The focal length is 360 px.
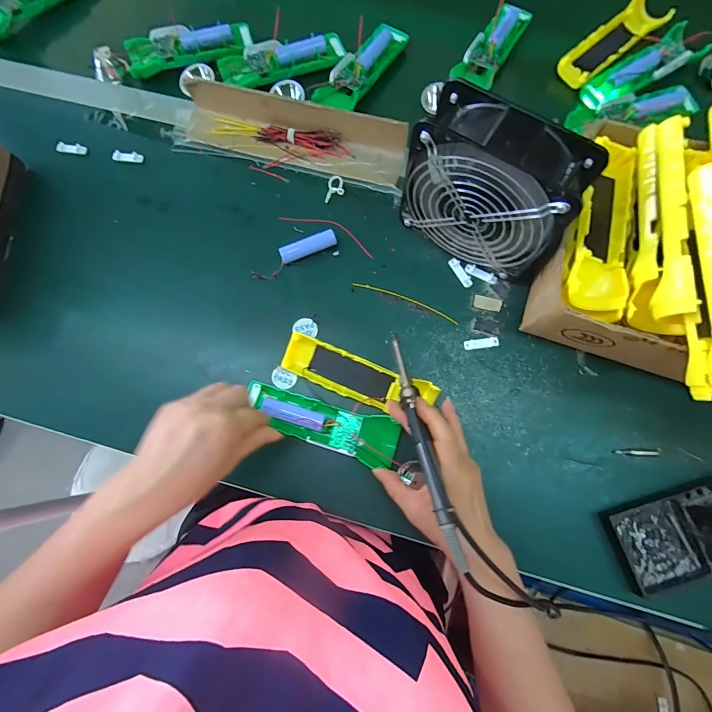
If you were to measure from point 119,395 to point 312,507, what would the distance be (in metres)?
0.32

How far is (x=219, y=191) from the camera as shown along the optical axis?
1.487 feet

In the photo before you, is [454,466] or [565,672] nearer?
[454,466]

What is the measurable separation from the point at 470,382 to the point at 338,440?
0.16 meters

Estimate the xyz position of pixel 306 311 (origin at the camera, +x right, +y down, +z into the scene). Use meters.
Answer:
(-0.057, -0.051, 0.414)

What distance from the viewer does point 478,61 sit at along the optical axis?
1.530 ft

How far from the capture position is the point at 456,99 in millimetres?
309

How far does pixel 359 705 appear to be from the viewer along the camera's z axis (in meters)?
0.18

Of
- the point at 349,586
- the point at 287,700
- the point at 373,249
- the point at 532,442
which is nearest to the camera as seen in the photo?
the point at 287,700

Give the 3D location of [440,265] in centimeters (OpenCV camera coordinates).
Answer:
(9.9, -10.5, 42.0)

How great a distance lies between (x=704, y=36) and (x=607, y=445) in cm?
55.1

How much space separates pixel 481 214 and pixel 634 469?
0.997ft

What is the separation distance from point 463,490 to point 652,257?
25.4 cm

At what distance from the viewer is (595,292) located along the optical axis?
328mm

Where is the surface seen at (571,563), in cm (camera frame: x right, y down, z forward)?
(21.6, 20.8, 36.2)

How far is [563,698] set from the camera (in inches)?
11.02

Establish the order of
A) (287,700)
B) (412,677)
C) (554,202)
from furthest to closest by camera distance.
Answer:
(554,202)
(412,677)
(287,700)

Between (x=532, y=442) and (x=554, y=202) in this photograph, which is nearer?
(x=554, y=202)

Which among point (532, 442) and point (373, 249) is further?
point (373, 249)

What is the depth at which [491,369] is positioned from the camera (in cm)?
39.4

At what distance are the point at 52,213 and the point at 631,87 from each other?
2.480ft

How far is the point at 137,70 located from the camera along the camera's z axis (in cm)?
49.4

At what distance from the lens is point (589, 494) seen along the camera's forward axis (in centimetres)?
36.9
